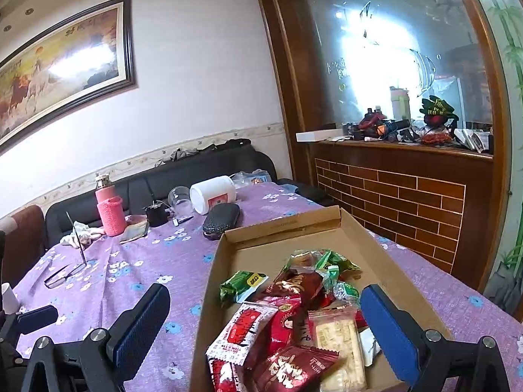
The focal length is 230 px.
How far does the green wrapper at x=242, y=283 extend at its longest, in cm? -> About 5.7 centimetres.
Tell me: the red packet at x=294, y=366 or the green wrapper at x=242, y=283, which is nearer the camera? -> The red packet.
